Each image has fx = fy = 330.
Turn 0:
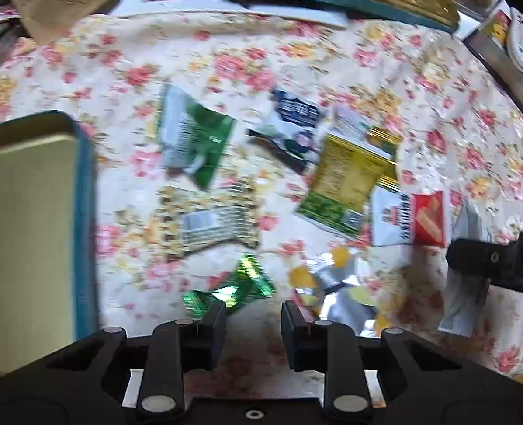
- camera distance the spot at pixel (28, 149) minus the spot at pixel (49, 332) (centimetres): 3.2
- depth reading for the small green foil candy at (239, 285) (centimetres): 21.4
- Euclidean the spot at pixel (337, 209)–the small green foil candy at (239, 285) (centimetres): 8.7
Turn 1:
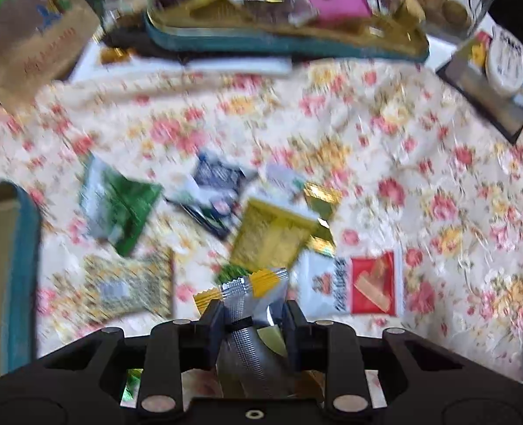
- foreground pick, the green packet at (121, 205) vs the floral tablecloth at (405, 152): green packet
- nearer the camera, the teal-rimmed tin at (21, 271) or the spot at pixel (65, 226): teal-rimmed tin at (21, 271)
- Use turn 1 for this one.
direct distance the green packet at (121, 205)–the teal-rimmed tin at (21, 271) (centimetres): 9.7
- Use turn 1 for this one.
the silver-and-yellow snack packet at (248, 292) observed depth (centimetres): 14.9
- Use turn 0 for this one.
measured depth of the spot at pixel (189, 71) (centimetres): 25.7
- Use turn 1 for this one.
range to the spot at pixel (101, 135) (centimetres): 26.7
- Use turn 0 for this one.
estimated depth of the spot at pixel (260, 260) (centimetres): 22.5
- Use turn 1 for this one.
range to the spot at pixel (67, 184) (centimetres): 24.8
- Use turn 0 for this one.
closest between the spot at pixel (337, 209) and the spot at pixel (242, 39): spot at pixel (337, 209)
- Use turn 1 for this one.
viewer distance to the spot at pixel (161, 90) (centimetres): 27.3
